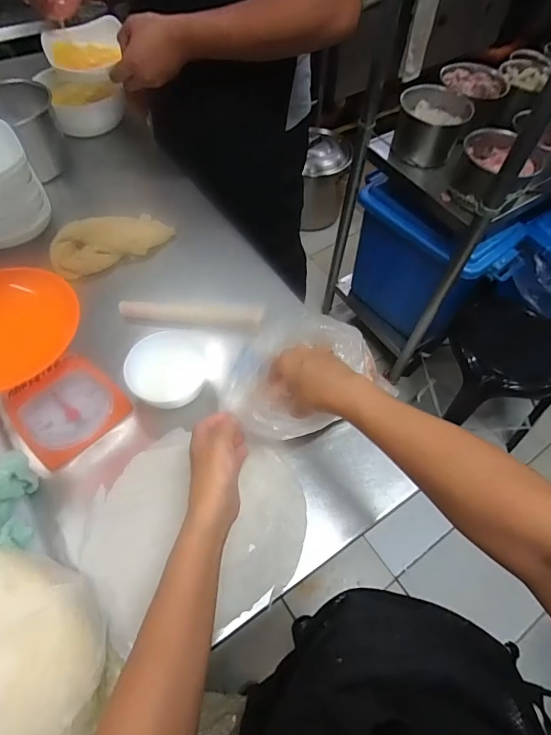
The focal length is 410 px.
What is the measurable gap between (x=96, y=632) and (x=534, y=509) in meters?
0.393

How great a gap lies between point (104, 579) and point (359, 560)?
0.939 metres

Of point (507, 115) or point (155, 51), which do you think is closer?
point (155, 51)

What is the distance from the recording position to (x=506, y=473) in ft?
0.951

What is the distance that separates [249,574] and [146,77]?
79.4 centimetres

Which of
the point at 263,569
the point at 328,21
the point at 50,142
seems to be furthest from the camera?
the point at 50,142

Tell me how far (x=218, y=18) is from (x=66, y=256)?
0.464 metres

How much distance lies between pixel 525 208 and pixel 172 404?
104.5 centimetres

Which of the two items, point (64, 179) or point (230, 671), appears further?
point (230, 671)

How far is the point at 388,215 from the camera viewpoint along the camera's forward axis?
3.887 feet

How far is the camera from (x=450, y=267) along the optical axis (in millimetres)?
1067

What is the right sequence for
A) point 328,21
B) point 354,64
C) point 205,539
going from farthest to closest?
point 354,64
point 328,21
point 205,539

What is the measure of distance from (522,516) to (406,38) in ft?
7.551

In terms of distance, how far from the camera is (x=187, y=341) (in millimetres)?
551

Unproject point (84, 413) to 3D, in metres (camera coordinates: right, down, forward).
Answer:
(-0.232, 0.056, 0.501)

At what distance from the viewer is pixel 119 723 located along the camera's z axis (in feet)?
0.916

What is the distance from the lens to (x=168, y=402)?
53.6cm

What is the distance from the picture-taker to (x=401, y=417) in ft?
1.148

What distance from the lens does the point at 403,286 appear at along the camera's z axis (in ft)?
4.143

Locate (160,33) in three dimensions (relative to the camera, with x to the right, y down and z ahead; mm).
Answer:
(-190, -551, 682)

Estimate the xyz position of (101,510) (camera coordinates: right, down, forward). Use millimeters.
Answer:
(-201, 164, 476)

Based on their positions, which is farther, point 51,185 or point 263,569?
point 51,185

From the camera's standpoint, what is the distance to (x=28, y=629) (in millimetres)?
363
